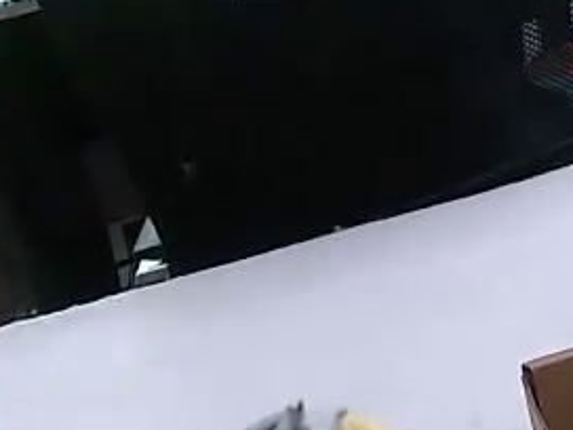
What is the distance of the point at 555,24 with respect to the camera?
70.3 centimetres

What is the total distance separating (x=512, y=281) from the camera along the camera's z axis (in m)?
0.43

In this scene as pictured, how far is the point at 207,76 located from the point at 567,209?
1.020 ft

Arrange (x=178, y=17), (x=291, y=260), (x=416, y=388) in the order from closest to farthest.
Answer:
(x=416, y=388) < (x=291, y=260) < (x=178, y=17)

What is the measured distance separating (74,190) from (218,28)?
1.78 meters

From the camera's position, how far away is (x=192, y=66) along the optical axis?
0.69 m

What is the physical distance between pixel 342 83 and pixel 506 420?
0.40 metres

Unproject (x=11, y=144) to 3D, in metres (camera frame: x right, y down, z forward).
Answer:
(-0.612, -0.158, 2.215)

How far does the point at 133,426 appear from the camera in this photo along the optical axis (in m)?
0.42

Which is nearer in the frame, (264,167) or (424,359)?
(424,359)

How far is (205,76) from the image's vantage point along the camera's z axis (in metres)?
0.69

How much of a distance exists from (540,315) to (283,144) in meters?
0.36

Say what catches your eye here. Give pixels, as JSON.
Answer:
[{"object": "box", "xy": [552, 426]}]

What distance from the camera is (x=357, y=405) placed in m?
0.39

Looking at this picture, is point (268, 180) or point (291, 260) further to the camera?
point (268, 180)

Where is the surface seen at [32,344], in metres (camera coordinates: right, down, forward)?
(-0.134, 0.069, 0.520)

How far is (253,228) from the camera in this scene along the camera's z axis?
0.79 m

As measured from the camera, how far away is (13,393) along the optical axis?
0.48m
